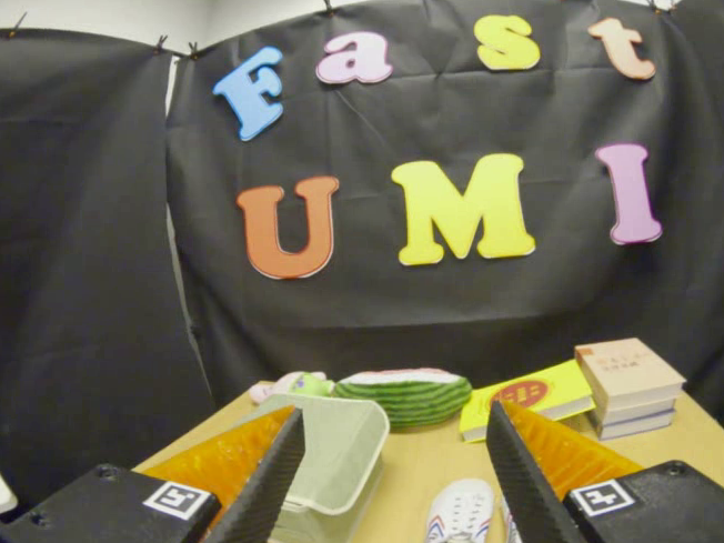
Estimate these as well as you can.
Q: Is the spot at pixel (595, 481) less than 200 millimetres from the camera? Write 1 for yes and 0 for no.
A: 1
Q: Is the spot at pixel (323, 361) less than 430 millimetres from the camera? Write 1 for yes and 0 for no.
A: 0
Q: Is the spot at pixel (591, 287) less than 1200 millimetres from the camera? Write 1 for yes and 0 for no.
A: 1
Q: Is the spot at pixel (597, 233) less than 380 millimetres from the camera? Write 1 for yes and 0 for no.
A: 0
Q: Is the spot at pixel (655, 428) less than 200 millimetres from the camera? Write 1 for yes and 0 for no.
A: 0
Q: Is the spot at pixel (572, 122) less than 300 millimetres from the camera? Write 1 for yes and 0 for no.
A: 0
